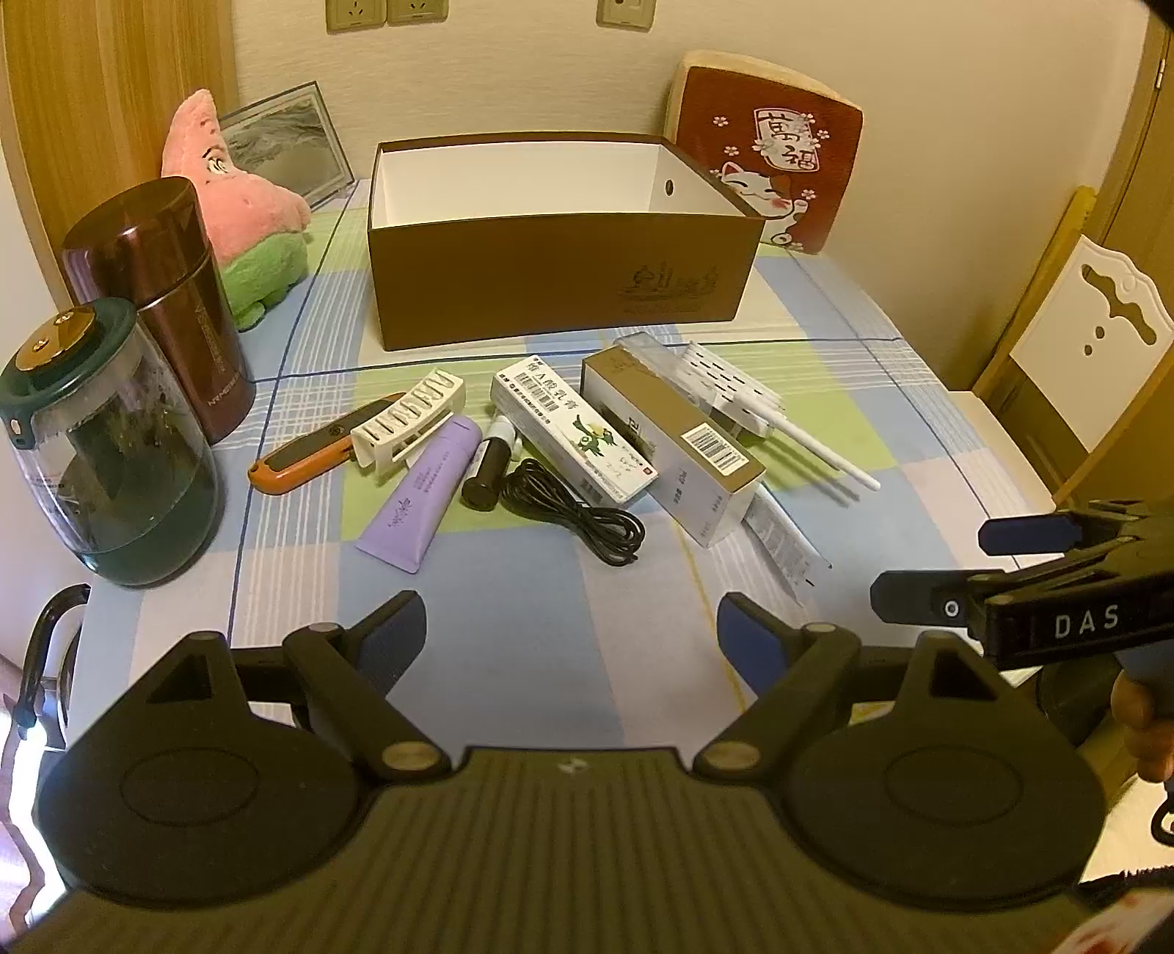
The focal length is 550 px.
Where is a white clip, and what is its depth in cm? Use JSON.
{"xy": [381, 442], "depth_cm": 32.6}
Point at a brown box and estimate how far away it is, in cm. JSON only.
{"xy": [511, 233], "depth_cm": 39.4}
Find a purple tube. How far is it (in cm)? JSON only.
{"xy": [401, 531], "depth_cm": 32.6}
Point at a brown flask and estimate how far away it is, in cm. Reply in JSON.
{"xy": [140, 246], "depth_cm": 24.1}
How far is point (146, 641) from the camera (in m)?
0.26
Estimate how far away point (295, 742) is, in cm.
5.8
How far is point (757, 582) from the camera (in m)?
0.34
